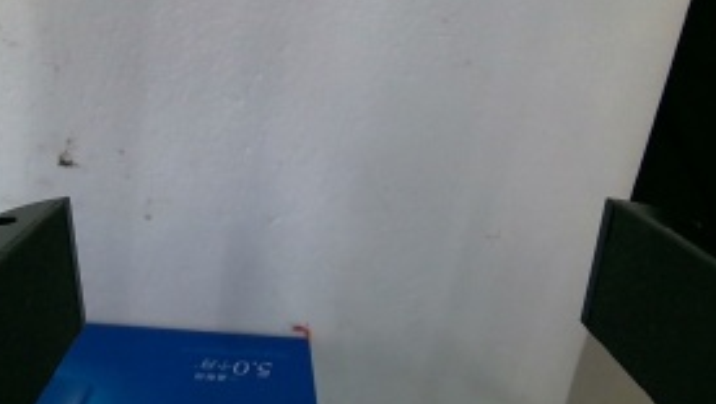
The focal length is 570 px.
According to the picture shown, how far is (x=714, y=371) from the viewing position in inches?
3.17

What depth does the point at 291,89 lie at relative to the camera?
237 mm

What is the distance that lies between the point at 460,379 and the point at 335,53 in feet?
0.580

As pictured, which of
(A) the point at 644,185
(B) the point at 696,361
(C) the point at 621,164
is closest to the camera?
(B) the point at 696,361

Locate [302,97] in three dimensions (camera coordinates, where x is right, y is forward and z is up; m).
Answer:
(-0.024, 0.239, 0.045)

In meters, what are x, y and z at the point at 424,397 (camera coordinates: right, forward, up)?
(0.033, 0.298, -0.102)

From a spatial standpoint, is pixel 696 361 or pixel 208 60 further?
pixel 208 60

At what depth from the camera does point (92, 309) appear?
0.254m

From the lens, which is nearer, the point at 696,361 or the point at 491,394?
the point at 696,361

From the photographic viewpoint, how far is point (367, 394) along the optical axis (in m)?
0.292

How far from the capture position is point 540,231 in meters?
0.277

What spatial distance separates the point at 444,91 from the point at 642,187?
0.689 feet

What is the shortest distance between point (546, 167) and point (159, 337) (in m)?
0.194

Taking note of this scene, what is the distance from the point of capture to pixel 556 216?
0.905ft

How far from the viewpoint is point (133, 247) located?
248 millimetres

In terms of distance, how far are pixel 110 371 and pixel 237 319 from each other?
0.210 ft

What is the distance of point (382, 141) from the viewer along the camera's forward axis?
25.1 centimetres

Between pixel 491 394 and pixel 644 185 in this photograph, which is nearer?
pixel 491 394

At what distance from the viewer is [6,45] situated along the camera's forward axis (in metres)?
0.212

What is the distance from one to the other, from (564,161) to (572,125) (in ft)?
0.054

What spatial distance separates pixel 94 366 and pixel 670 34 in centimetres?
28.2

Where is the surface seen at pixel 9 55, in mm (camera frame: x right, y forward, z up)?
(-142, 213, 60)

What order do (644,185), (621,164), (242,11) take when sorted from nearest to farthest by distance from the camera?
1. (242,11)
2. (621,164)
3. (644,185)
